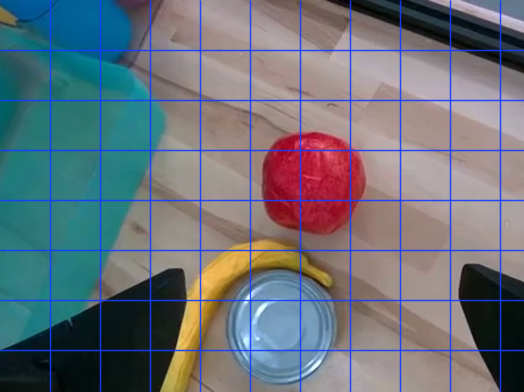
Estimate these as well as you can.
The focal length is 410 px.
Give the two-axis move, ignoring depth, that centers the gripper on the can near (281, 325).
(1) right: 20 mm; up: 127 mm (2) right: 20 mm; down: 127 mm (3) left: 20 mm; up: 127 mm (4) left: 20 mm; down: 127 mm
(4)
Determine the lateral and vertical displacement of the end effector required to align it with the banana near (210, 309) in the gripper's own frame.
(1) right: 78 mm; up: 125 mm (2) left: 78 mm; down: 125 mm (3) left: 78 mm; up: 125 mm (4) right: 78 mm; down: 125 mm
(2)
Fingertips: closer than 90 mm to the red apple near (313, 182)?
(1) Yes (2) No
(2)
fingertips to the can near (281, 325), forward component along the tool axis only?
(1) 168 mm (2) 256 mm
(1)
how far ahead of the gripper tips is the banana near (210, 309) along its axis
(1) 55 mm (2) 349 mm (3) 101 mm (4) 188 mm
(4)
